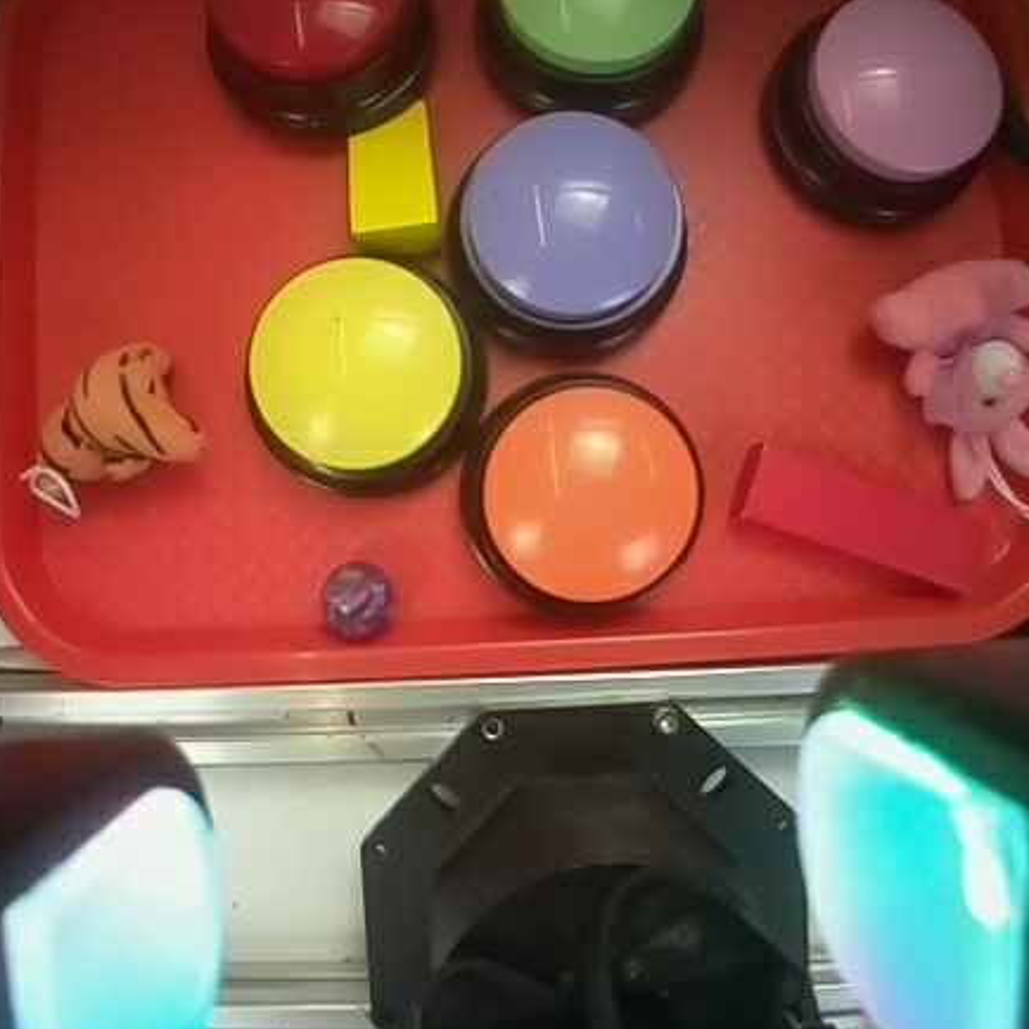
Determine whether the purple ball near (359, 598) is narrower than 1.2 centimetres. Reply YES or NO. NO.
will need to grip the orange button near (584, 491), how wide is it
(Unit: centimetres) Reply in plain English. Measured across, the orange button near (584, 491) comes to 7.9 centimetres.
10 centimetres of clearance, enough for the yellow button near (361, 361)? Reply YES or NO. YES.
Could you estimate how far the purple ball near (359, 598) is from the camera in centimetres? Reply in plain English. The distance from the camera to the purple ball near (359, 598) is 26.9 centimetres.
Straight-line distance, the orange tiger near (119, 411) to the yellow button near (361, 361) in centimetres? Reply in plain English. Taking depth into account, the orange tiger near (119, 411) and the yellow button near (361, 361) are 7.9 centimetres apart.
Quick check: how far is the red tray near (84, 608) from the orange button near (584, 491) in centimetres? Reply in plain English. The orange button near (584, 491) lies at a distance from the red tray near (84, 608) of about 18.8 centimetres.
